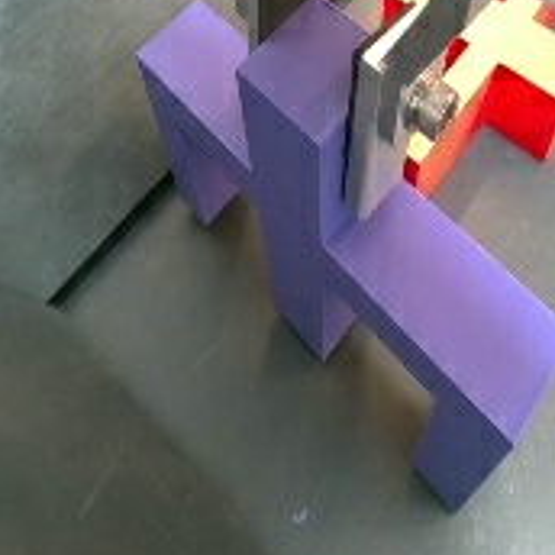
How far does the surface at (553, 20) lie from the point of view of this shot?
Answer:
That's 272 millimetres.
distance from camera to the surface at (111, 317)?
Answer:
226 millimetres.
Range to the surface at (333, 124)?
Answer:
Around 131 millimetres.
Estimate the camera's range to the surface at (111, 14).
Answer:
It's roughly 232 millimetres from the lens.
Tell me which of the surface at (475, 346) and the surface at (372, 72) is more distant from the lens.
Answer:
My answer is the surface at (475, 346).
